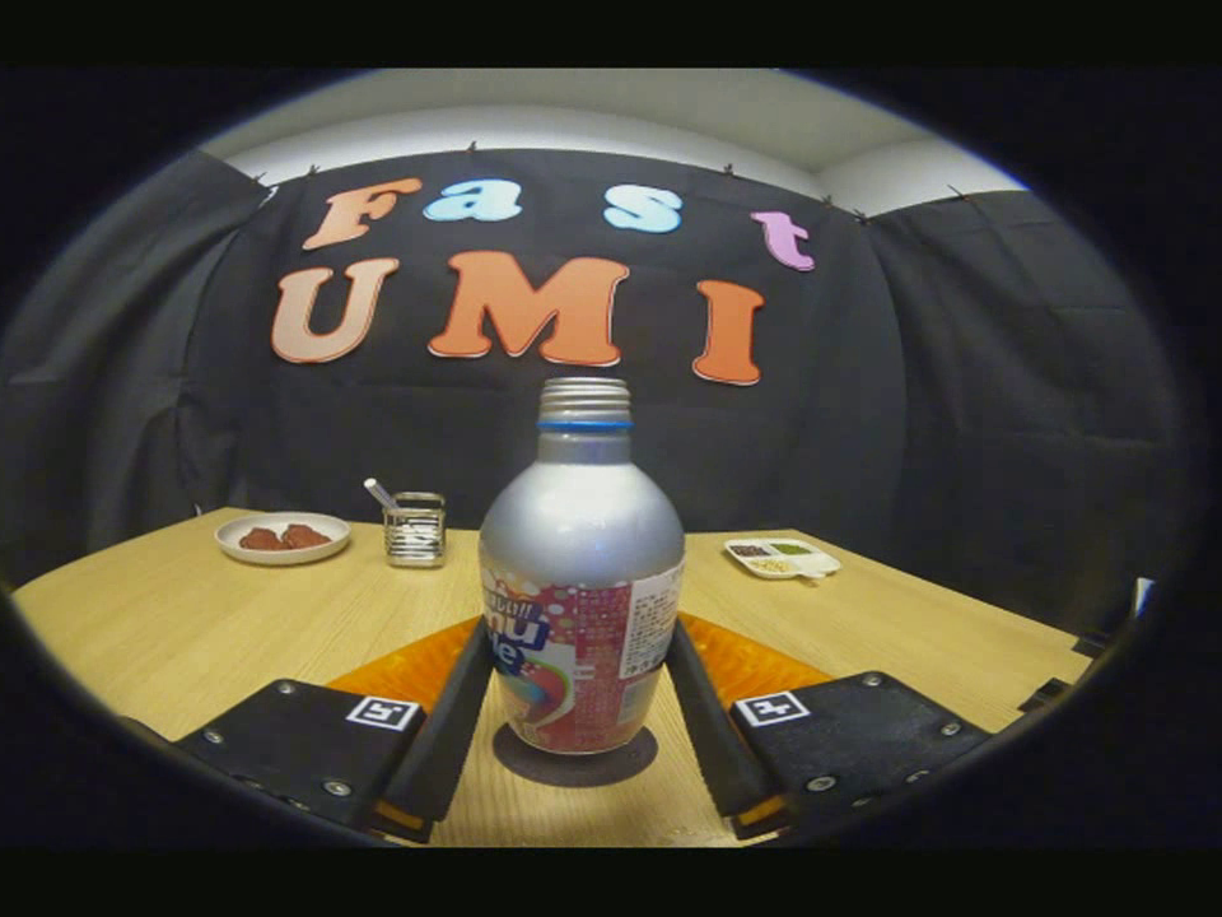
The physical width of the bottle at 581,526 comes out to 5.7 cm.
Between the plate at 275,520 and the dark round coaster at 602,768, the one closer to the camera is the dark round coaster.
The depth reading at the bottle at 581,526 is 10.5 cm.
